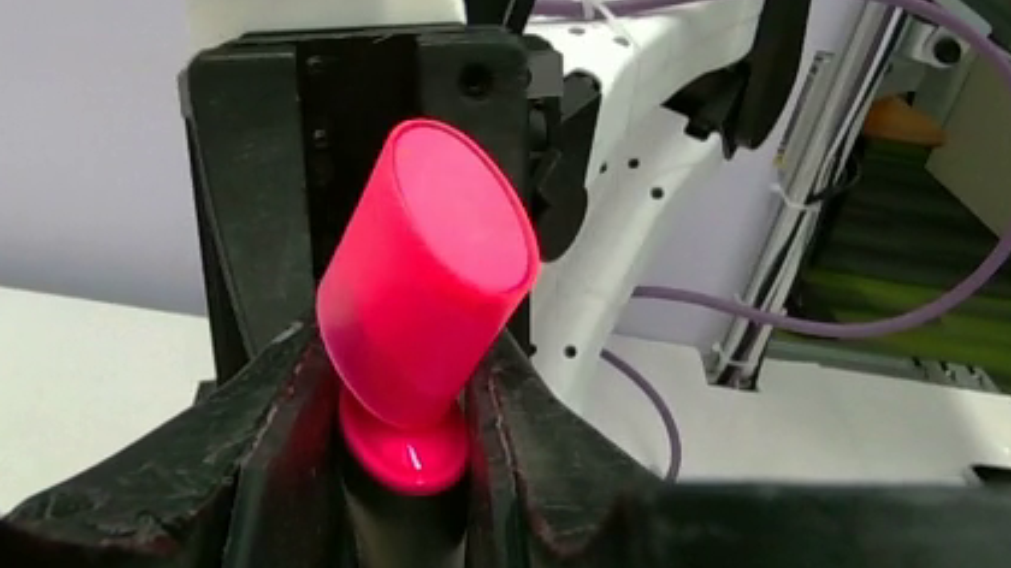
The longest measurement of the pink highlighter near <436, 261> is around 0.04 m.
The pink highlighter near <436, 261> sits 0.11 m from the camera.
